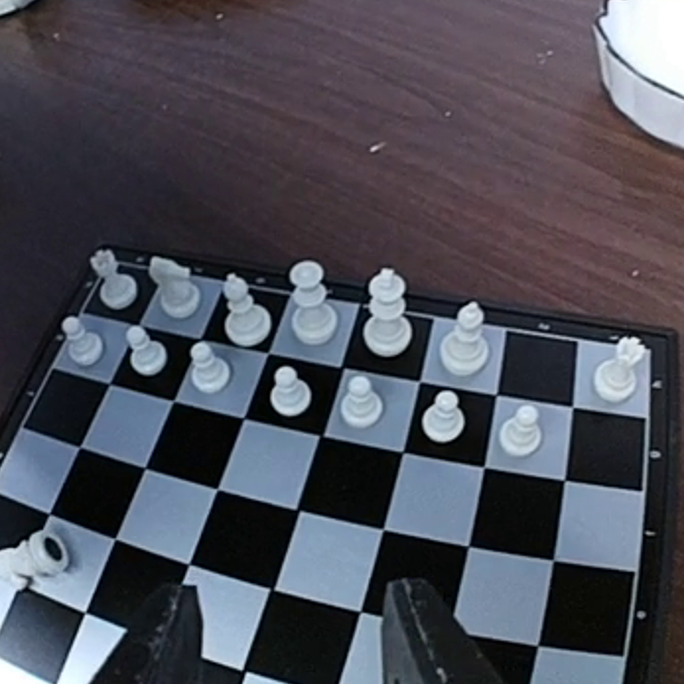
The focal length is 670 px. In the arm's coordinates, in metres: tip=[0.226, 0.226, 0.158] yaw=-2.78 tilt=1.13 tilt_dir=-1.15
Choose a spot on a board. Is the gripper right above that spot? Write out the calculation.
Board: at (164, 479)
Going straight down, the gripper lands at: (349, 679)
Gap right in the picture: about -0.069 m
Gap up in the picture: about 0.078 m
Picture right, in the arm's axes = (cos(yaw), sin(yaw)) = (cos(-2.78), sin(-2.78)) = (-0.935, -0.354)
Picture up, in the arm's axes = (-sin(yaw), cos(yaw)) = (0.354, -0.935)
Move = gap right * picture right + gap up * picture up = -0.069 * (-0.935, -0.354) + 0.078 * (0.354, -0.935) = (0.092, -0.049) m
Target = tip + move = (0.226, 0.226) + (0.092, -0.049) = (0.318, 0.177) m
Length of the move = sqrt(0.092^2 + (-0.049)^2) = 0.104 m
Lined up (within 0.02 m)? 0.104 >= 0.02, so no
